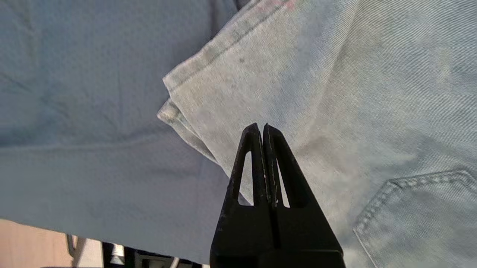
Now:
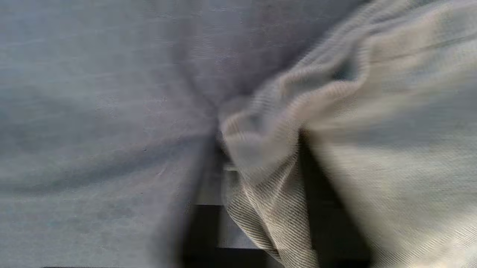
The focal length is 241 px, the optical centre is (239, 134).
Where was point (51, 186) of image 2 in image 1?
[118, 137]
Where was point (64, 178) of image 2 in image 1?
[122, 132]
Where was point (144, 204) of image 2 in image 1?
[154, 140]
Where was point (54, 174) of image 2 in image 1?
[118, 131]
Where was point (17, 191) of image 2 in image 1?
[106, 141]
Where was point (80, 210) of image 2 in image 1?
[129, 148]
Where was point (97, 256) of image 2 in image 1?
[138, 175]
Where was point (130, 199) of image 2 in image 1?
[148, 138]
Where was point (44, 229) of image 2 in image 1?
[116, 162]
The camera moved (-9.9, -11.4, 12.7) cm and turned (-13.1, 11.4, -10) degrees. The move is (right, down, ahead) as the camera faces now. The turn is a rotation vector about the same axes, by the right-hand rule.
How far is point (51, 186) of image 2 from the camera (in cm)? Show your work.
Same point in image 1: (118, 137)
Lens distortion: small
Without the rotation = (118, 137) rotated by (13.1, -11.4, 10) degrees = (51, 48)
Parallax in y = 48 - 186 = -138 px
Pixels from centre = 48 - 134 = -86 px
Depth = (focal length * move down - pixels from centre * move ahead) / parallax = (241 * (-11.4) - (-86) * 12.7) / (-138) = (-2747.4 - (-1092.2)) / (-138) = -1655.2 / (-138) = 12.0 cm
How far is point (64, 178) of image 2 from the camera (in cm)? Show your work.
Same point in image 1: (122, 132)
Lens distortion: small
Without the rotation = (122, 132) rotated by (13.1, -11.4, 10) degrees = (57, 43)
Parallax in y = 43 - 178 = -135 px
Pixels from centre = 43 - 134 = -91 px
Depth = (focal length * move down - pixels from centre * move ahead) / parallax = (241 * (-11.4) - (-91) * 12.7) / (-135) = (-2747.4 - (-1155.7)) / (-135) = -1591.7 / (-135) = 11.8 cm
